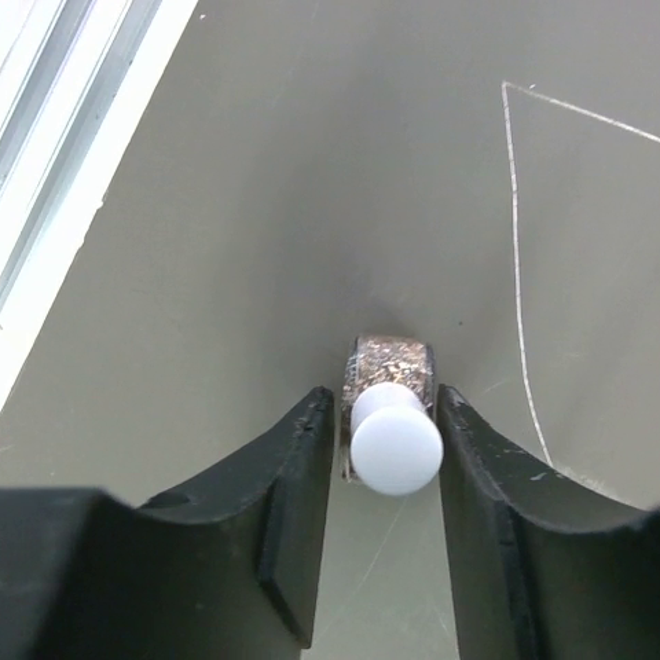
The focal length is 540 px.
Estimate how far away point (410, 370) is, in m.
0.122
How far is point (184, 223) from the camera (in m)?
0.153
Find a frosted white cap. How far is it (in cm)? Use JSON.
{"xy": [395, 439], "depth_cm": 9.5}
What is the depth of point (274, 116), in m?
0.152
